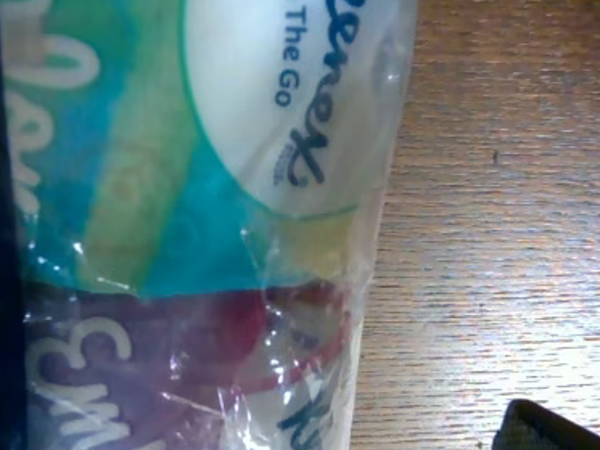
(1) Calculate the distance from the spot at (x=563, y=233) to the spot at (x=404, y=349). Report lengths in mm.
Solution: 46 mm
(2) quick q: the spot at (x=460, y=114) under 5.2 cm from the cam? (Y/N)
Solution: N
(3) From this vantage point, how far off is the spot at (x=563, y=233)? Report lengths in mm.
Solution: 128 mm
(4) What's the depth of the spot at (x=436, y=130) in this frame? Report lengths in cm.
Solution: 11.5 cm
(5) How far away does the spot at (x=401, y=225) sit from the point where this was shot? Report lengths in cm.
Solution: 12.2 cm
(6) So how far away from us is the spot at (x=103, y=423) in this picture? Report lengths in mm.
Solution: 61 mm
